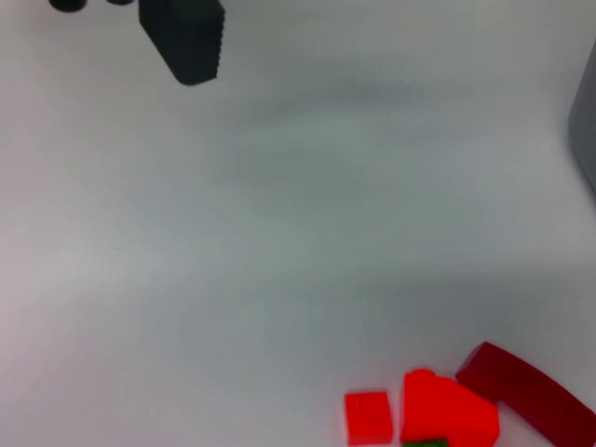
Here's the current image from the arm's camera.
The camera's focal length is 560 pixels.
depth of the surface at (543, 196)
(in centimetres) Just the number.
28.0
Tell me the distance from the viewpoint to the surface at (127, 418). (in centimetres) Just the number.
21.3
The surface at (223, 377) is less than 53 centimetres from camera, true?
yes
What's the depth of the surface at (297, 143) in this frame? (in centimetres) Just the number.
31.2
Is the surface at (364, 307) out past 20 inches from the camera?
no
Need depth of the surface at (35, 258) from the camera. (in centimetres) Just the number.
26.6
